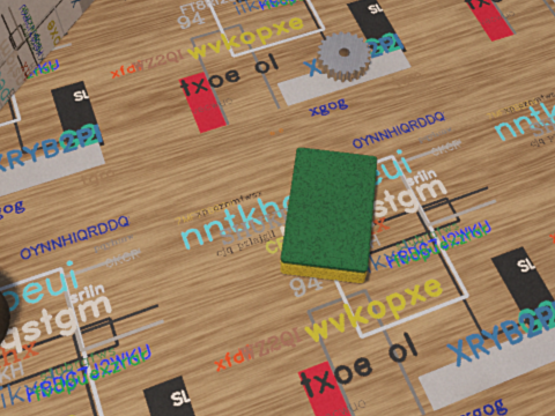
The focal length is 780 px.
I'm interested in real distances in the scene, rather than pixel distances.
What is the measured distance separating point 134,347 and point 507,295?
246mm

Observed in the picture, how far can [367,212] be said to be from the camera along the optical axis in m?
0.520

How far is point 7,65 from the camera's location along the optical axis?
571 millimetres

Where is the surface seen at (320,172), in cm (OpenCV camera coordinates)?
(3.0, -2.4, 53.4)

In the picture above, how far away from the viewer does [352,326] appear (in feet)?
1.668

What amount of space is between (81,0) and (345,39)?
0.211 metres

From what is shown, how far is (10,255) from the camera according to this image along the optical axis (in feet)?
1.743

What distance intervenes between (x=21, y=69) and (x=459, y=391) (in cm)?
38.8

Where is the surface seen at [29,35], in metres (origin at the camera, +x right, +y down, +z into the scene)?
(-0.183, -0.127, 0.579)

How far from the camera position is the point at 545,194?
1.819ft

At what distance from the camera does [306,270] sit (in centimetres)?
51.4

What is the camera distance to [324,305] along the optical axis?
0.515 metres

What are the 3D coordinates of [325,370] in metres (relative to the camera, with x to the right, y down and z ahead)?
(0.030, 0.102, 0.495)

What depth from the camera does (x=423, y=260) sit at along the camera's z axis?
1.740 ft

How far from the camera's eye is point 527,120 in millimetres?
584

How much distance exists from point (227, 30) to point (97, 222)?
191 mm
